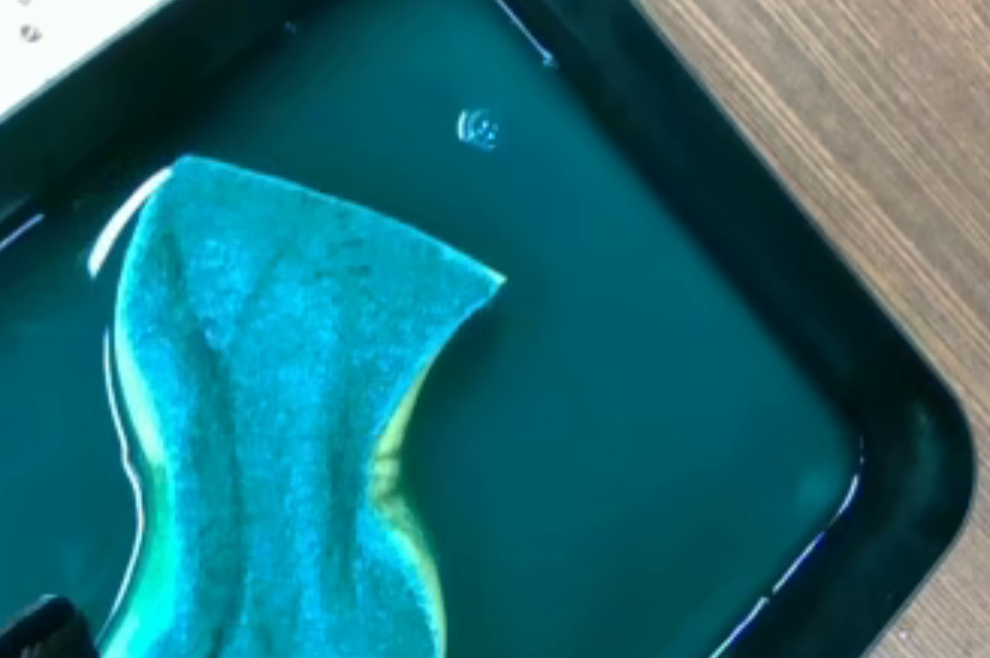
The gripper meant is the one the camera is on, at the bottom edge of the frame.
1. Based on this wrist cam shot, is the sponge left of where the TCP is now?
yes
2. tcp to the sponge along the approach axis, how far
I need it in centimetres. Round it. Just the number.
9
